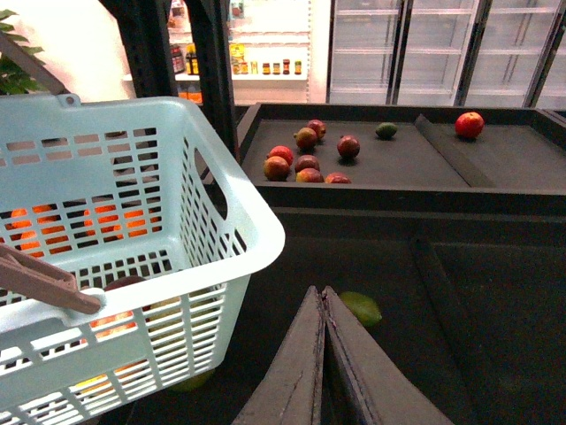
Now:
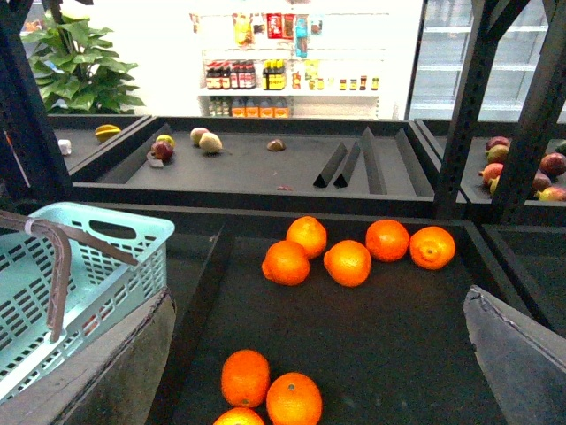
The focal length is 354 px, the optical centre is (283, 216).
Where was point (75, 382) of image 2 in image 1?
on the gripper
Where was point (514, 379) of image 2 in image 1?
on the gripper
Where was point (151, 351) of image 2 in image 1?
on the gripper
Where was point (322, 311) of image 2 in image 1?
hidden
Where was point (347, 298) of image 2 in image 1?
hidden
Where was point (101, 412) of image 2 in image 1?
on the gripper
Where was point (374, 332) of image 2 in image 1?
hidden
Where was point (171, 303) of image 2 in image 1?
on the gripper
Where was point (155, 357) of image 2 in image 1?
on the gripper
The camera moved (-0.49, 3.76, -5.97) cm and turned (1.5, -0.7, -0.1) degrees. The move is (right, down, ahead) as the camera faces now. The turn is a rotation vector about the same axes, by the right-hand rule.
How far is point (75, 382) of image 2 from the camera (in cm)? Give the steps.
Same point in image 1: it moves with the camera, so can't triangulate
Depth by eye: about 6.5 cm
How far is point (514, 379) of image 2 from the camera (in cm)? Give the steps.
Same point in image 1: it moves with the camera, so can't triangulate
Depth by eye: about 8.0 cm
